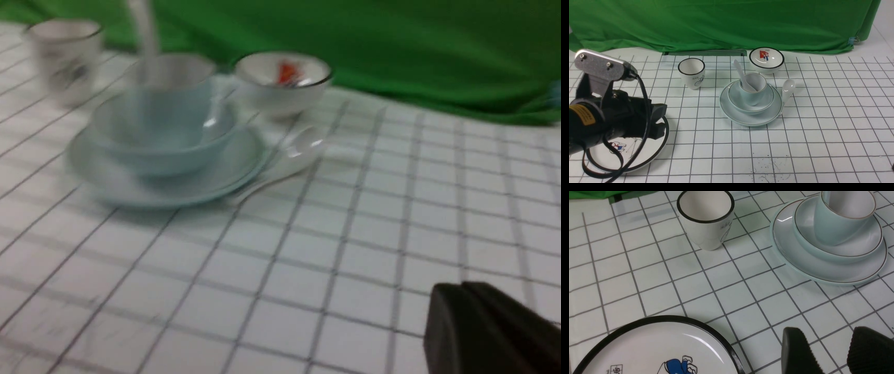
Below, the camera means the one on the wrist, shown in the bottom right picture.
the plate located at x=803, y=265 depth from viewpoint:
36.1 cm.
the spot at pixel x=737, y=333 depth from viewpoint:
31.2 cm.
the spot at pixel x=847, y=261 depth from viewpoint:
34.2 cm.
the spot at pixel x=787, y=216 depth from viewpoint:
41.0 cm.
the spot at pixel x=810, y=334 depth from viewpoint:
31.4 cm.
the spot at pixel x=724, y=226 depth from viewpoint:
32.8 cm.
